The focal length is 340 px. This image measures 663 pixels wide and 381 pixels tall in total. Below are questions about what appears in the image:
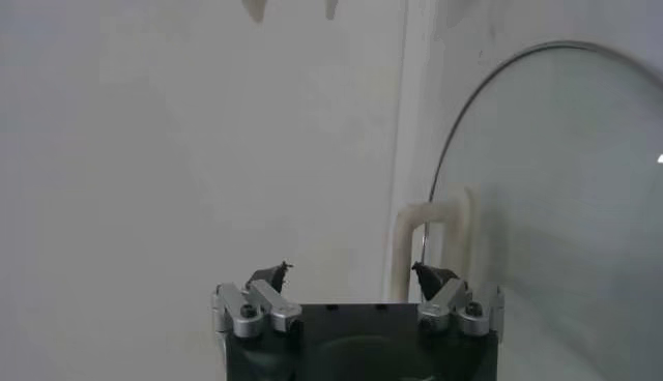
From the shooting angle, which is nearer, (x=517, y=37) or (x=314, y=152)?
(x=517, y=37)

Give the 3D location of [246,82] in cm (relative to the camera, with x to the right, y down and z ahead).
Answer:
(-13.5, -16.9, 52.5)

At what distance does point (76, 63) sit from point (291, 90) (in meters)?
0.318

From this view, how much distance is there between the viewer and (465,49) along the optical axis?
304mm

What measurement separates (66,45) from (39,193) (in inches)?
8.74

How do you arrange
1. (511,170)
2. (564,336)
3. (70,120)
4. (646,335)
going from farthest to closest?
1. (70,120)
2. (511,170)
3. (564,336)
4. (646,335)

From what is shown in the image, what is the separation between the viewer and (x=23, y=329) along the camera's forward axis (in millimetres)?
512

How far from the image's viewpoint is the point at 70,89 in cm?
49.8

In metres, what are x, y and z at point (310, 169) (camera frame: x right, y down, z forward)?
(-0.037, -0.037, 0.553)

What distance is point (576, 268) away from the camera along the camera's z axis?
16.3cm

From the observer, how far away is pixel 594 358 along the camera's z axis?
0.150 metres

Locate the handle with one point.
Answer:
[402, 242]

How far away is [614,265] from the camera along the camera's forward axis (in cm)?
14.3

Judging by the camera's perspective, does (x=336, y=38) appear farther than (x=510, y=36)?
Yes

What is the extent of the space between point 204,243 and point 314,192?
19.3cm

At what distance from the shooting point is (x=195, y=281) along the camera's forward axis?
1.781ft

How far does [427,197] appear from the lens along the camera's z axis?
384 mm

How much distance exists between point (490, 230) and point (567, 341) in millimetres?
92
